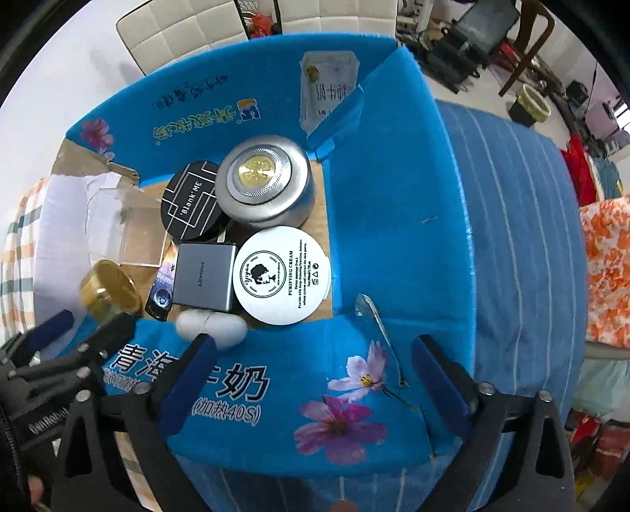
Which is the more distant of point (x=381, y=64) and the black round tin seen at (x=191, y=205)?

The black round tin seen at (x=191, y=205).

Is the blue striped cloth seen at (x=512, y=236) out past 7 cm from the camera?

Yes.

Could you estimate how far the white cream jar seen at (x=282, y=276) is from the camera in cm?

Approx. 14.5 cm.

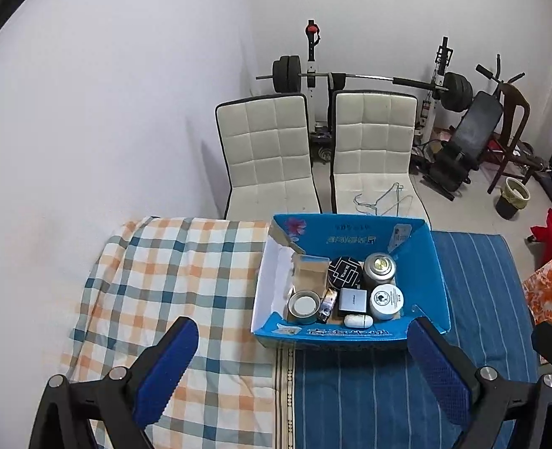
Which is the more distant of point (x=291, y=389) and the silver tin seen at (x=379, y=266)?

The silver tin seen at (x=379, y=266).

Is the white oval case seen at (x=358, y=321) out past 70 cm from the camera?

No.

Could you estimate how far the small open tin seen at (x=304, y=306) is from the camera in cm?

Approx. 47.9 cm.

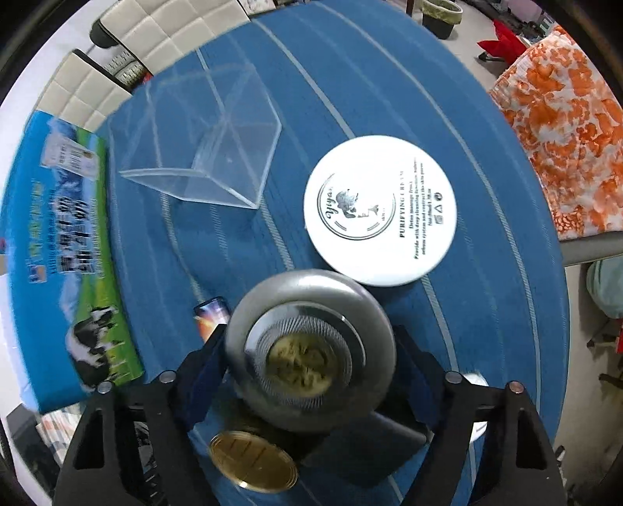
Which is the more distant of the gold-lidded tin seen at (x=253, y=459) and the round grey jar seen at (x=310, y=350)?

The gold-lidded tin.

Is the white cream jar seen at (x=380, y=210) out past 3.8 cm from the camera?

Yes.

Could you estimate how far point (x=308, y=379) is from the camera in cm?

Approx. 8.0 cm.

